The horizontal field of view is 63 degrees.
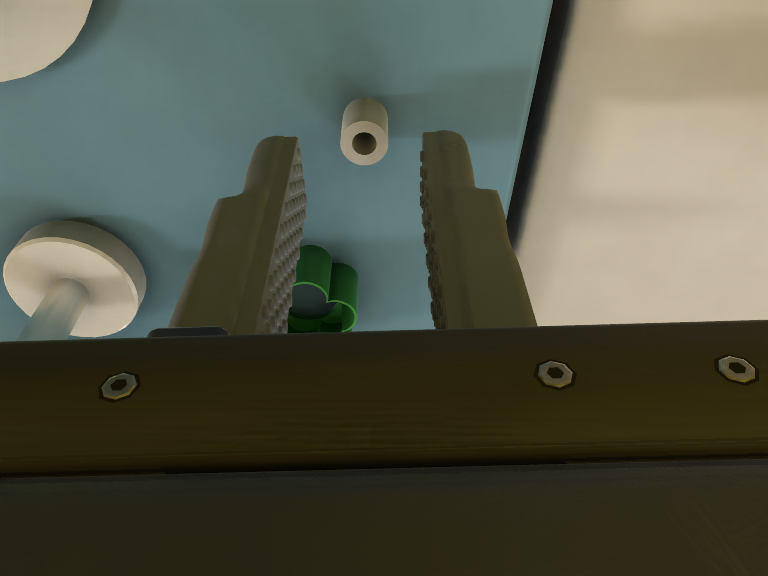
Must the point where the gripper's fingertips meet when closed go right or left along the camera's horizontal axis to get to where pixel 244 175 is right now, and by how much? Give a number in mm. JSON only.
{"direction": "left", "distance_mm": 38}

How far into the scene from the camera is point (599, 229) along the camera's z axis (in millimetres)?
232

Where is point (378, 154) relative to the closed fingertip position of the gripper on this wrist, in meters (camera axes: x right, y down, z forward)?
(0.004, -0.006, 0.012)

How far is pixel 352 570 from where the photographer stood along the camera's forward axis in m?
0.054

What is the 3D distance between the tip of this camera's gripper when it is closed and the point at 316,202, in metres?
0.043

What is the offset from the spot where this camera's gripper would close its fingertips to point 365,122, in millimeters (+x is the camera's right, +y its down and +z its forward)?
(1, -14, 6)

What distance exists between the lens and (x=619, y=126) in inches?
8.14

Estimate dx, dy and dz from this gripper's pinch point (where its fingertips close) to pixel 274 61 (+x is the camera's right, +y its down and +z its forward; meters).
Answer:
(-0.025, -0.032, 0.012)

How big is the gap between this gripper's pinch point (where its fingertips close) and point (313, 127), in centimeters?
3.3

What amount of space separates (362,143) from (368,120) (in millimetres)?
12

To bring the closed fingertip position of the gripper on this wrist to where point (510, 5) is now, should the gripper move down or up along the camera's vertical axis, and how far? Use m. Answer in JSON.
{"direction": "up", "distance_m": 0.043}

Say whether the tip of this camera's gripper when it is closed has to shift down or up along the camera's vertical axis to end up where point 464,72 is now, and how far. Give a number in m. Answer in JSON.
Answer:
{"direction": "up", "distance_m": 0.030}

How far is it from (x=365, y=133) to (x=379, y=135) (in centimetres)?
1.5

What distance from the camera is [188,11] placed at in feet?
0.540

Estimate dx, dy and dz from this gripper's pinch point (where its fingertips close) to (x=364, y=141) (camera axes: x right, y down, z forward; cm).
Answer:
(0.0, -1.1, 1.9)

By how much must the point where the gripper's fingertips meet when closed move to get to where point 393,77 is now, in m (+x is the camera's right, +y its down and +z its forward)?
(0.008, -0.028, 0.015)

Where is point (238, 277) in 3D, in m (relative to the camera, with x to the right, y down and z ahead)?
(-0.025, -0.002, 0.109)

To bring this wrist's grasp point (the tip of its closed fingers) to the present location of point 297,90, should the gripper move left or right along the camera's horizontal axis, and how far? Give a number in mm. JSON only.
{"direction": "left", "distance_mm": 19}

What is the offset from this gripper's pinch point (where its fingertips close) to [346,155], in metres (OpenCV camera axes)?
(-0.005, -0.006, 0.012)

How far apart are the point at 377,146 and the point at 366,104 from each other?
0.045 ft
